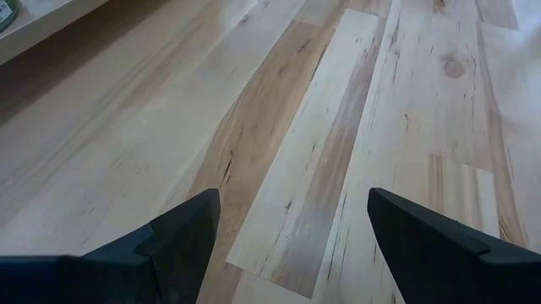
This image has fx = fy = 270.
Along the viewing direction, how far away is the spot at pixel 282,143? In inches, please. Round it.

around 7 in

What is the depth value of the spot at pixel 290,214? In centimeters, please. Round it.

around 15 cm

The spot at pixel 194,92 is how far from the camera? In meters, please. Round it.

around 0.20 m

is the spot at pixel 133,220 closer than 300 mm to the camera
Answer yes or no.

yes

